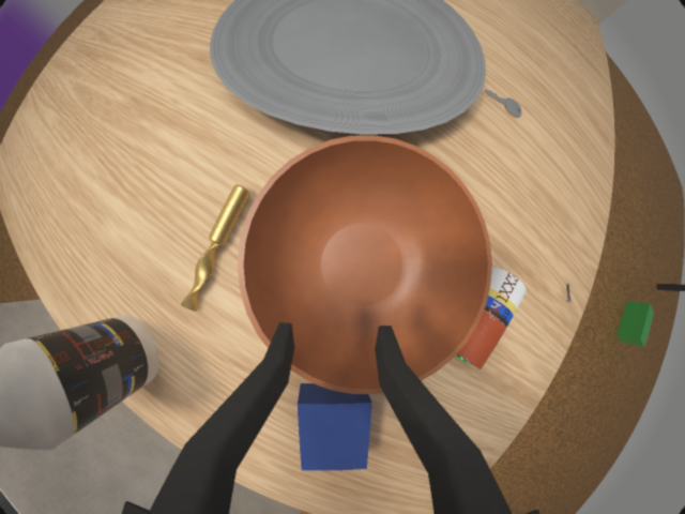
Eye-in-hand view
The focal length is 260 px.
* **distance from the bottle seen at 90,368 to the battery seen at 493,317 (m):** 0.231
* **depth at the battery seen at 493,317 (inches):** 5.5
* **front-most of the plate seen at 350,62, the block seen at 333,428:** block
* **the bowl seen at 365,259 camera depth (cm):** 16.2
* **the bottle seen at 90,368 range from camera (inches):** 3.3
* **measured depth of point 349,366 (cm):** 13.3
